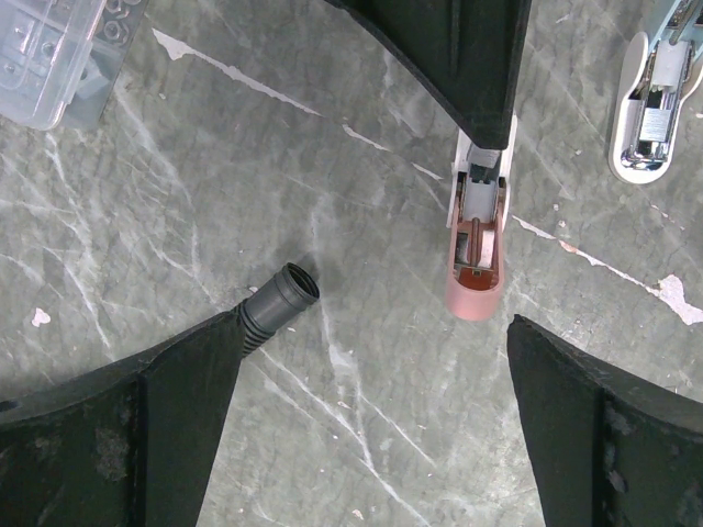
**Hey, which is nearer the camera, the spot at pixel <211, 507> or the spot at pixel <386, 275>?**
spot at pixel <386, 275>

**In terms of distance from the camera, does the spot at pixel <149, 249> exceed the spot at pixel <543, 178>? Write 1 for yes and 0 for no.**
1

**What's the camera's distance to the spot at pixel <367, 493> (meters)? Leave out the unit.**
0.275

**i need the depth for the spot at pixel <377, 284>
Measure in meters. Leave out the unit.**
0.256

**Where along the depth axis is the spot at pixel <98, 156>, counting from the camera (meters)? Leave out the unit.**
0.277

